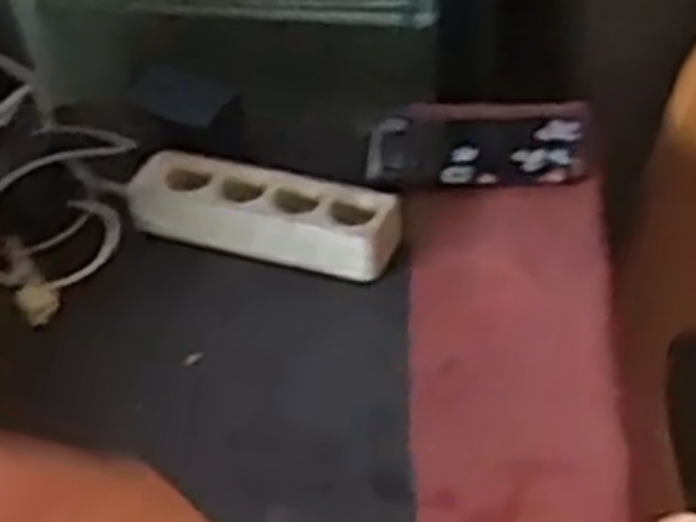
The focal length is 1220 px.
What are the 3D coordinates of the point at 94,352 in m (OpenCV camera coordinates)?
(-0.172, 0.062, 0.834)

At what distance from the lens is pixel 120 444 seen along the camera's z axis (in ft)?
2.633

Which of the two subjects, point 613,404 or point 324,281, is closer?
point 613,404

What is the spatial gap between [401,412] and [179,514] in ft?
1.688

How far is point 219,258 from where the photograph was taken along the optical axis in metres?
0.904

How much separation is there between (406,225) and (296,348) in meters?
0.139

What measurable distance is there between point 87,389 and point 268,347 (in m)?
0.123

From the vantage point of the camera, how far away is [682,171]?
1080 mm

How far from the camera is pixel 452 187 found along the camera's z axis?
3.102 ft

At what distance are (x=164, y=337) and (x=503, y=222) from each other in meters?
0.266

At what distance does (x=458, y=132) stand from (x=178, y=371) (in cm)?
31.4

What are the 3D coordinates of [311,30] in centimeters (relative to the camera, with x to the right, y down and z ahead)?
(-3.7, -23.1, 122.9)

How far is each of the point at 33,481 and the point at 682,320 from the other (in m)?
0.959

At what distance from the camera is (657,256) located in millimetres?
1117

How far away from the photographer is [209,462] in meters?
0.798

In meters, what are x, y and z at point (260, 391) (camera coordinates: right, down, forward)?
(-0.058, 0.087, 0.812)

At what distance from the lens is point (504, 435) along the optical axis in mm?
776

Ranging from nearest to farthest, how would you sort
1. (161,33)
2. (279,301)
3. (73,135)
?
(279,301), (73,135), (161,33)

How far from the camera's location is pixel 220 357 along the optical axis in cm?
82.8

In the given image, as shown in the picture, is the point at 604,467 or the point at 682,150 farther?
the point at 682,150

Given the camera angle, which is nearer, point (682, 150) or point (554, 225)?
point (554, 225)

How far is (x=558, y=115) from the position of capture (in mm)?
1000

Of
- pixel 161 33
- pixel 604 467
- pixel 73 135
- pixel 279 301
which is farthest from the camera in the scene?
pixel 161 33
